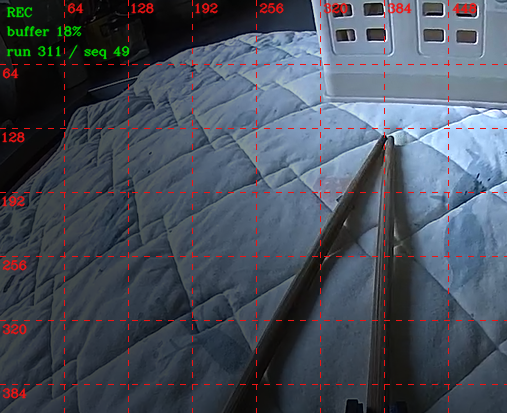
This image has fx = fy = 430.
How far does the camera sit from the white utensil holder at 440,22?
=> 9.9 inches.
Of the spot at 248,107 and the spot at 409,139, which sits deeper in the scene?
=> The spot at 248,107 is the more distant one.
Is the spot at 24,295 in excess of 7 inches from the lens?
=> Yes.
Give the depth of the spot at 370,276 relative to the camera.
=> About 6.5 inches.
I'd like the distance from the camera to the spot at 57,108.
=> Approximately 29.9 inches.
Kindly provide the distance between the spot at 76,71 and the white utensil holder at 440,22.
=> It's about 32.3 inches.
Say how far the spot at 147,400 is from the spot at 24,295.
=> approx 5.6 inches
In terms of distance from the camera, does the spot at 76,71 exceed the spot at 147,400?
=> Yes.
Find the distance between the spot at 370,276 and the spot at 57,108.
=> Approximately 30.5 inches.
